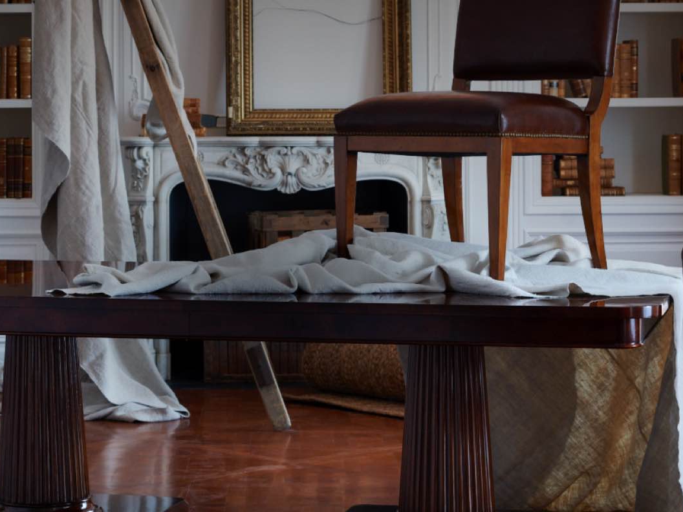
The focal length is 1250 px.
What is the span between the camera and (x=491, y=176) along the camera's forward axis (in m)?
2.78

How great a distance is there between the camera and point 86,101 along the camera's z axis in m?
4.56

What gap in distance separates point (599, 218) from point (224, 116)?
3052 millimetres

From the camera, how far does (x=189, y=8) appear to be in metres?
5.78

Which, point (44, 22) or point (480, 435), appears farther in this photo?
point (44, 22)

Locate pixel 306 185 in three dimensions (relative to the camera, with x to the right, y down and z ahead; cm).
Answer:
(-16, -32, 562)

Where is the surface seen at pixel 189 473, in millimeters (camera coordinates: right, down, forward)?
(-466, 665, 3820)

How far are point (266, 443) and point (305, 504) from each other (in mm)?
843

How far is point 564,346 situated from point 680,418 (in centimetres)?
90

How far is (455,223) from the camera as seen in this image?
139 inches

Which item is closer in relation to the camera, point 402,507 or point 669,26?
point 402,507

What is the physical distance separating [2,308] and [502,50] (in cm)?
163

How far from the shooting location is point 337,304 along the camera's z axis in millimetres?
2232

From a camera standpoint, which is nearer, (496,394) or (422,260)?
(422,260)

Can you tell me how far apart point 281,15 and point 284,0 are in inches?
2.9

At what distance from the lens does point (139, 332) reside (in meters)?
2.33

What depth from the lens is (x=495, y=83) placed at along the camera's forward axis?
5785 millimetres

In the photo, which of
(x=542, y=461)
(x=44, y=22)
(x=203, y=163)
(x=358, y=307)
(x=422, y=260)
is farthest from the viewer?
(x=203, y=163)

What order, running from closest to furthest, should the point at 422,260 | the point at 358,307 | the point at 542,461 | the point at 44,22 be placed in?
the point at 358,307
the point at 422,260
the point at 542,461
the point at 44,22

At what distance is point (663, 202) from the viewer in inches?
228

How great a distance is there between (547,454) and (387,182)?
9.66 ft

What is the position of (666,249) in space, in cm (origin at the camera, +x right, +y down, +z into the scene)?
(150, -3, 583)

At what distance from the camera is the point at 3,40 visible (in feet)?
19.5
